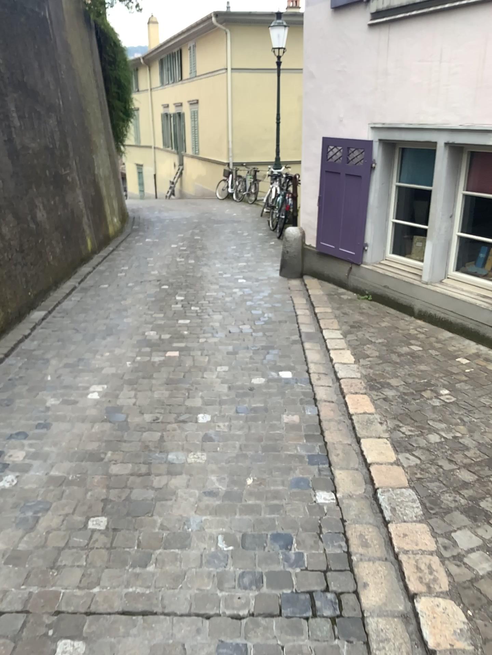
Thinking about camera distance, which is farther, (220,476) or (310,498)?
(220,476)

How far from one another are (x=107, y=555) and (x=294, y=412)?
1.42 m

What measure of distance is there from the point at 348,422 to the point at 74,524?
4.90ft

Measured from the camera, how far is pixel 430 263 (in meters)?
4.67

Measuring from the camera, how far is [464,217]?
443 centimetres

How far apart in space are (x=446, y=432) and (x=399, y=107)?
293 centimetres

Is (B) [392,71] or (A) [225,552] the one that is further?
(B) [392,71]

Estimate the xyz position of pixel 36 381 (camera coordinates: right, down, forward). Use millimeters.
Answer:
(-1368, 399, 3594)

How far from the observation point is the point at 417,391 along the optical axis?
3.36m

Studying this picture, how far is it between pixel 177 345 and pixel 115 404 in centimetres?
101

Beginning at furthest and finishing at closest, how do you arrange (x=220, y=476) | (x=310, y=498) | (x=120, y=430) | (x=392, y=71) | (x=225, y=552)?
(x=392, y=71)
(x=120, y=430)
(x=220, y=476)
(x=310, y=498)
(x=225, y=552)

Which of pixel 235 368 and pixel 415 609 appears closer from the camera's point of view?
pixel 415 609

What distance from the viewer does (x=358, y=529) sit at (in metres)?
2.20

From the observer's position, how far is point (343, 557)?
205 centimetres

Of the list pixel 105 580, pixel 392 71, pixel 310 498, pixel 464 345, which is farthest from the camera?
pixel 392 71

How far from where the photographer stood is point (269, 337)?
4.34 metres

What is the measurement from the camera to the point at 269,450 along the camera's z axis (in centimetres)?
277

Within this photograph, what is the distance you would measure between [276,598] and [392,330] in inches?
115

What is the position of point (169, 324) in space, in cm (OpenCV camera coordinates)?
(-64, 4, 465)

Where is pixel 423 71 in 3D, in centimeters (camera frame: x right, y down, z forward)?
(140, -196, 431)

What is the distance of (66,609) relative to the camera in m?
1.81

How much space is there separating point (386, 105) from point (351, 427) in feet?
10.2

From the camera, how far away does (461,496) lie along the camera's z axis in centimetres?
236
